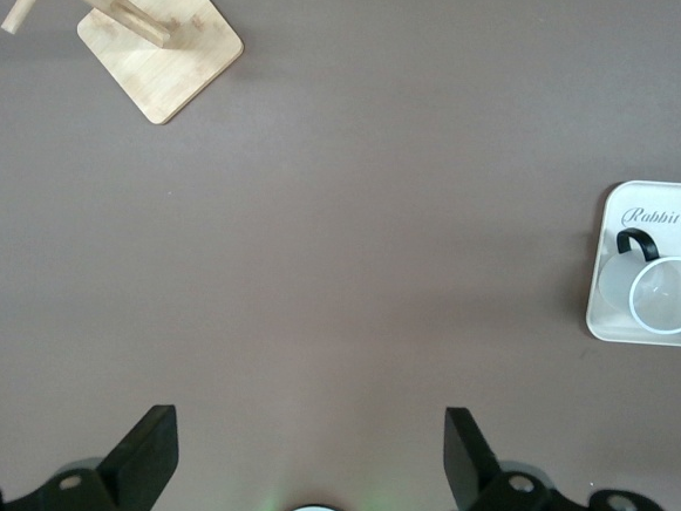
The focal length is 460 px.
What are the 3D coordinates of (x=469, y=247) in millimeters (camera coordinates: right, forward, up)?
(177, 626, 10)

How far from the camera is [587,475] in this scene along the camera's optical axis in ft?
2.219

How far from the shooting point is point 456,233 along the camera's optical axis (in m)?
0.623

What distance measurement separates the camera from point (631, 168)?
59.8 cm

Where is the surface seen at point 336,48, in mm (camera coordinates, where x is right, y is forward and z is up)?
(-5, 588, 268)

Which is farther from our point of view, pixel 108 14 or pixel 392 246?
pixel 392 246

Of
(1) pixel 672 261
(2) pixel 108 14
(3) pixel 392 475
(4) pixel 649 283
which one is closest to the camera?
(2) pixel 108 14

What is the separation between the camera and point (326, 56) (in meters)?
0.591

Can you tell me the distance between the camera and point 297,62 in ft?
1.948

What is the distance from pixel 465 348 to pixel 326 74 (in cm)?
42.4

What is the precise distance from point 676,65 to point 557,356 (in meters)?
0.409

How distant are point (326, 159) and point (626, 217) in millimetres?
410

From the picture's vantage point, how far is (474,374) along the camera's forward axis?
65.7 centimetres

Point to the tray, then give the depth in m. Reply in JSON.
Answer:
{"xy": [613, 314], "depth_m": 0.628}

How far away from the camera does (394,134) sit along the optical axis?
1.983ft

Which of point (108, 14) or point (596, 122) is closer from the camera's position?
point (108, 14)

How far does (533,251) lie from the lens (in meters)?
0.623

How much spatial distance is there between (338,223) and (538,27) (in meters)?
0.356
